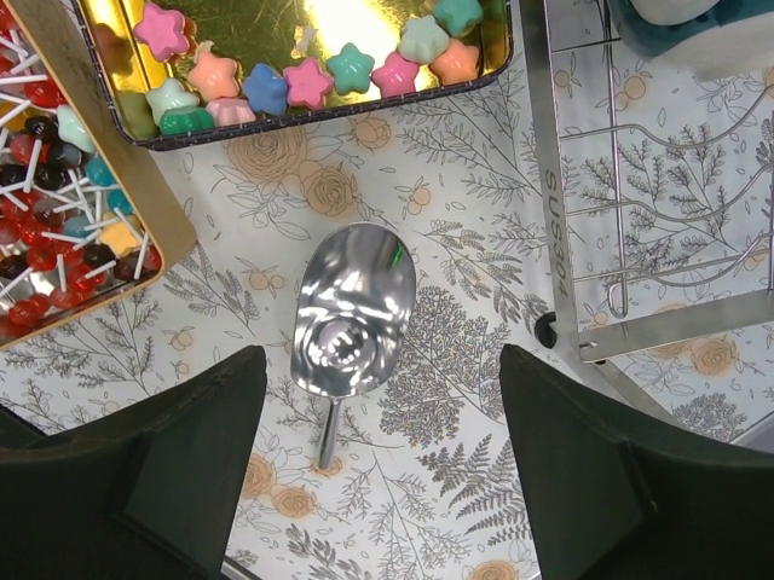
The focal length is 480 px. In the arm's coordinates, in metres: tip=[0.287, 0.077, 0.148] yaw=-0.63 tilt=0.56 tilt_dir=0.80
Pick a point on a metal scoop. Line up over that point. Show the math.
Metal scoop: at (353, 308)
Spot straight below the gripper: (370, 284)
Offset right in the picture ≈ -0.009 m
Offset up in the picture ≈ -0.014 m
Picture right, in the arm's axes = (cos(yaw), sin(yaw)) = (cos(-0.63), sin(-0.63)) = (0.808, -0.589)
Picture up, in the arm's axes = (-sin(yaw), cos(yaw)) = (0.589, 0.808)
Move = offset right × picture right + offset up × picture up = -0.009 × (0.808, -0.589) + (-0.014) × (0.589, 0.808) = (-0.016, -0.006) m
Target = tip + move = (0.287, 0.077) + (-0.016, -0.006) = (0.271, 0.071) m
Distance to move = √((-0.016)² + (-0.006)²) = 0.017 m
Lined up to begin with (within 0.02 m)? 0.017 < 0.02, so yes
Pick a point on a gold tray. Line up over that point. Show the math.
Gold tray: at (302, 24)
Spot straight below the gripper: (370, 284)
Offset right in the picture ≈ -0.030 m
Offset up in the picture ≈ 0.119 m
Picture right, in the arm's axes = (cos(yaw), sin(yaw)) = (cos(-0.63), sin(-0.63)) = (0.808, -0.589)
Picture up, in the arm's axes = (-sin(yaw), cos(yaw)) = (0.589, 0.808)
Move = offset right × picture right + offset up × picture up = -0.030 × (0.808, -0.589) + 0.119 × (0.589, 0.808) = (0.046, 0.114) m
Target = tip + move = (0.287, 0.077) + (0.046, 0.114) = (0.333, 0.191) m
Distance to move = √(0.046² + 0.114²) = 0.123 m
Lined up to begin with (within 0.02 m)? 0.123 ≥ 0.02, so no
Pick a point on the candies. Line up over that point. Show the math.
Candies: at (308, 81)
Spot straight below the gripper: (370, 284)
Offset right in the picture ≈ -0.027 m
Offset up in the picture ≈ 0.092 m
Picture right, in the arm's axes = (cos(yaw), sin(yaw)) = (cos(-0.63), sin(-0.63)) = (0.808, -0.589)
Picture up, in the arm's axes = (-sin(yaw), cos(yaw)) = (0.589, 0.808)
Move = offset right × picture right + offset up × picture up = -0.027 × (0.808, -0.589) + 0.092 × (0.589, 0.808) = (0.032, 0.090) m
Target = tip + move = (0.287, 0.077) + (0.032, 0.090) = (0.319, 0.167) m
Distance to move = √(0.032² + 0.090²) = 0.096 m
Lined up to begin with (within 0.02 m)? 0.096 ≥ 0.02, so no
